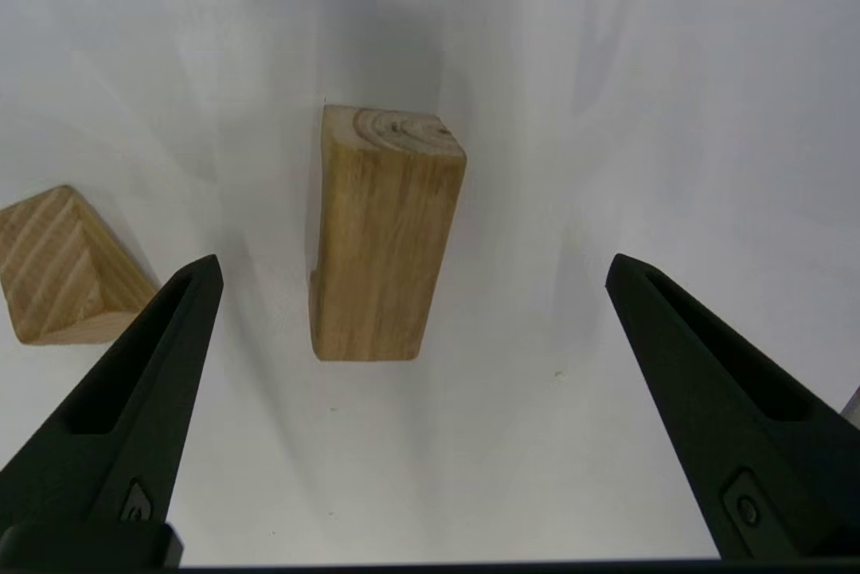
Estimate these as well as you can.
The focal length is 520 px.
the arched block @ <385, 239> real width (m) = 0.030
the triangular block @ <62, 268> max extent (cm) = 4.4
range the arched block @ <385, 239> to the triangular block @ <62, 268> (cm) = 8.1
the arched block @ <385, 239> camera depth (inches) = 4.7
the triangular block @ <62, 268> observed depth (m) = 0.128
